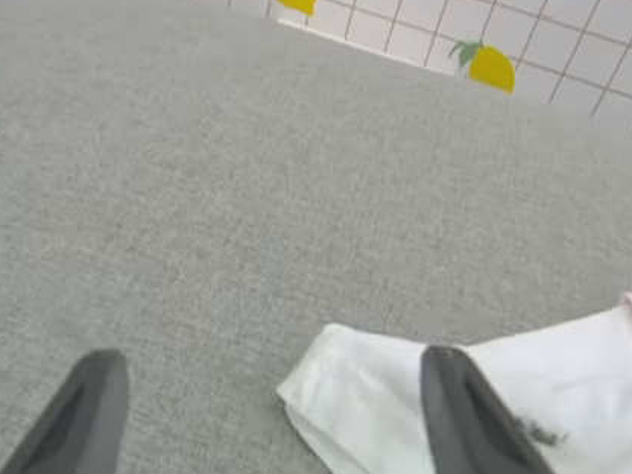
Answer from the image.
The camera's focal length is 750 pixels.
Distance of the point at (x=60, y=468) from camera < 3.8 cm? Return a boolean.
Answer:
False
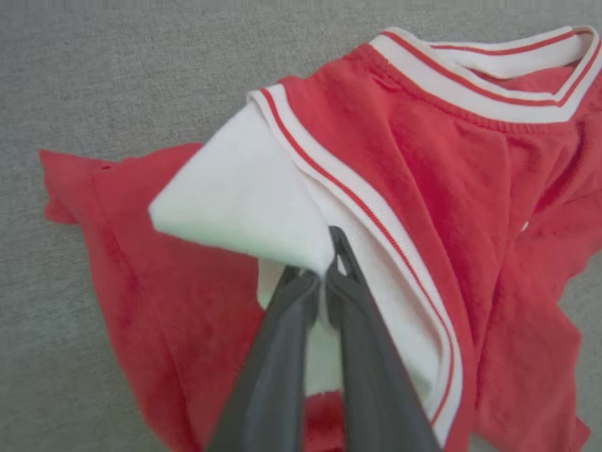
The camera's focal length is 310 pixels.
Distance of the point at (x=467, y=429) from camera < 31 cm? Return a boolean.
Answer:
True
